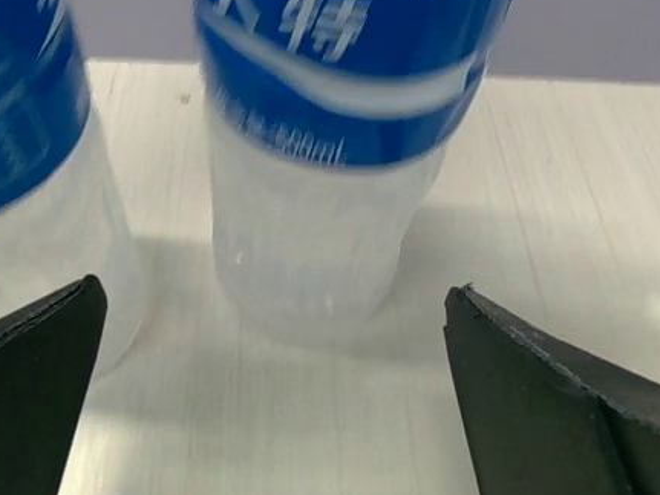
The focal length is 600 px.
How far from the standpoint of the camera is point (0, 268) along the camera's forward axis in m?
0.127

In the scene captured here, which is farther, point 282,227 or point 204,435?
point 204,435

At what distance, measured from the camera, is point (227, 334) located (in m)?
0.205

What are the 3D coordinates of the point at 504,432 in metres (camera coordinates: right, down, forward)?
(0.031, 0.033, 0.111)

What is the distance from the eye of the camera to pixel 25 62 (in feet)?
0.315

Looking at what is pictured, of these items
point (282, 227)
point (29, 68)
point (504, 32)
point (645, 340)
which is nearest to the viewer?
point (29, 68)

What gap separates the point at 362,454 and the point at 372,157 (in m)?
0.105

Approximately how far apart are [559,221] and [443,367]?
84mm

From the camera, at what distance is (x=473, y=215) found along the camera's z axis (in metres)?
0.244

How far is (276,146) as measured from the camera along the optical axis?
0.128 metres

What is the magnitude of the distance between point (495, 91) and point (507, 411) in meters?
0.210

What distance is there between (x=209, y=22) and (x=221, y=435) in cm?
12.7

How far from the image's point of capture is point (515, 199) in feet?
0.822

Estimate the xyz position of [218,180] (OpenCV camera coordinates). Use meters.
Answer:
(-0.030, -0.018, 0.158)

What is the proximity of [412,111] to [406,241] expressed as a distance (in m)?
0.121

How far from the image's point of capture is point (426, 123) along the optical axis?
4.76 inches

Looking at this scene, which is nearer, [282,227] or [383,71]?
[383,71]

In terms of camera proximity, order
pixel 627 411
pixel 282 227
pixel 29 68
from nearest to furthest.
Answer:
pixel 627 411, pixel 29 68, pixel 282 227

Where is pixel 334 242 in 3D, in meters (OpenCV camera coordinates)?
(0.001, -0.001, 0.162)

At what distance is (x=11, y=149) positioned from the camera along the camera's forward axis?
0.104 meters

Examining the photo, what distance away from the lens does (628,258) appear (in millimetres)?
242

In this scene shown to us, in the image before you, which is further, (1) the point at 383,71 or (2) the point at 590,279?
(2) the point at 590,279

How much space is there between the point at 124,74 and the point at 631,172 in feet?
0.752
